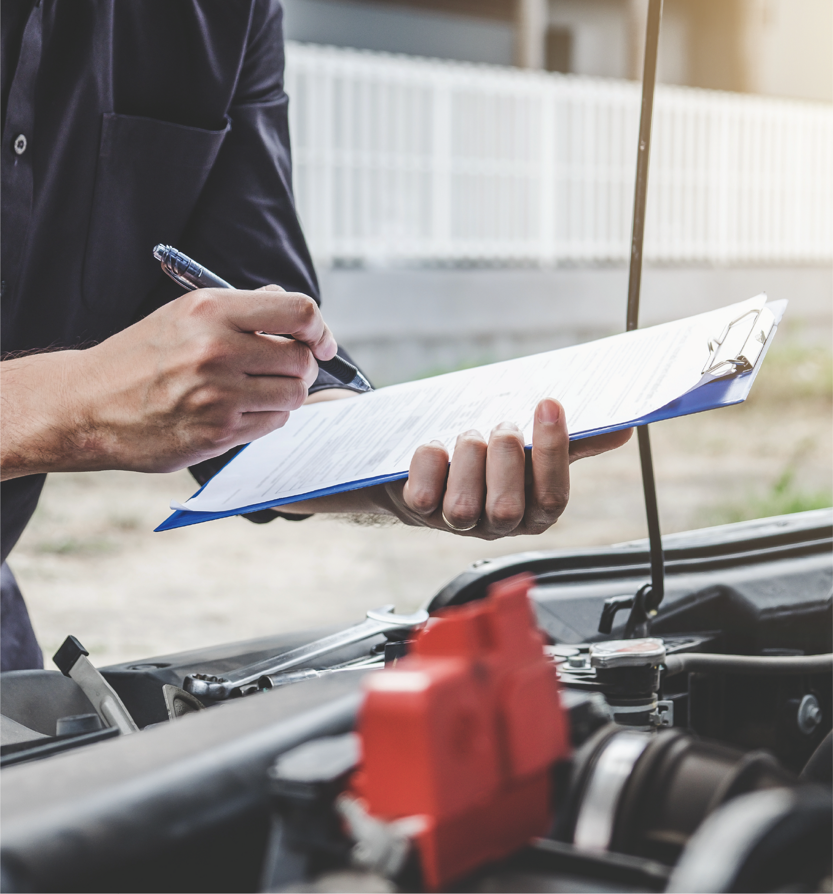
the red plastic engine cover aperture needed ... 6.4 centimeters
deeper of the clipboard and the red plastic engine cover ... the clipboard
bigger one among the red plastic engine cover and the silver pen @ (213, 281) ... the silver pen
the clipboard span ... 28.8 centimeters
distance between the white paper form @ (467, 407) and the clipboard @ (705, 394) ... 16.2 centimeters
